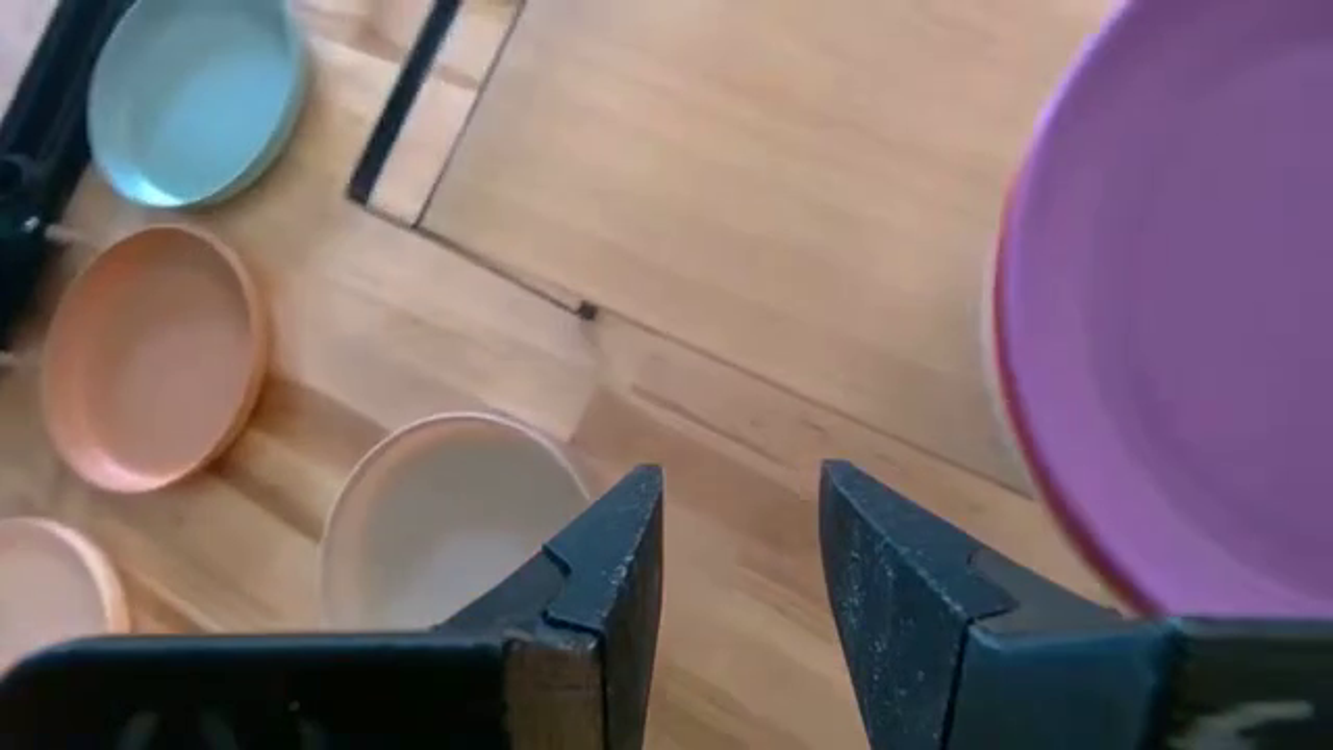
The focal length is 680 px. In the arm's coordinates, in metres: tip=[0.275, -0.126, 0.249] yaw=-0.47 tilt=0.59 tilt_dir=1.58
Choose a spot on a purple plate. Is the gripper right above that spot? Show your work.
Purple plate: at (1179, 311)
Going straight down, the gripper lands at: (848, 486)
Offset right in the picture ≈ 0.093 m
Offset up in the picture ≈ 0.044 m
Picture right, in the arm's axes = (cos(yaw), sin(yaw)) = (cos(-0.47), sin(-0.47)) = (0.892, -0.453)
Picture up, in the arm's axes = (-sin(yaw), cos(yaw)) = (0.453, 0.892)
Move = offset right · picture right + offset up · picture up = 0.093 · (0.892, -0.453) + 0.044 · (0.453, 0.892) = (0.103, -0.003) m
Goal = tip + move = (0.275, -0.126) + (0.103, -0.003) = (0.378, -0.129) m
Length of the move = √(0.103² + (-0.003)²) = 0.103 m
Lined up (within 0.02 m)? 0.103 ≥ 0.02, so no
